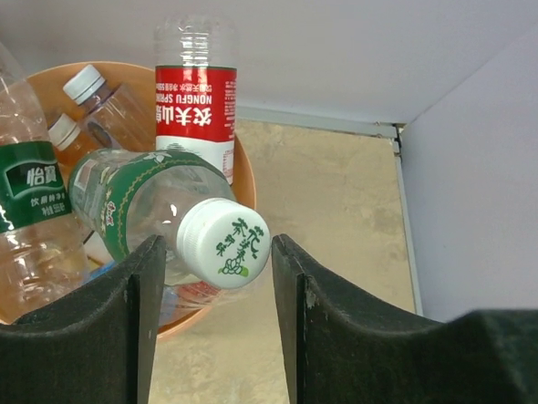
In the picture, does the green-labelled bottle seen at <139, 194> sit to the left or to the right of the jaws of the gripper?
left
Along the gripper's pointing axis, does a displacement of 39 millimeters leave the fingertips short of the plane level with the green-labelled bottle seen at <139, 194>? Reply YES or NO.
NO
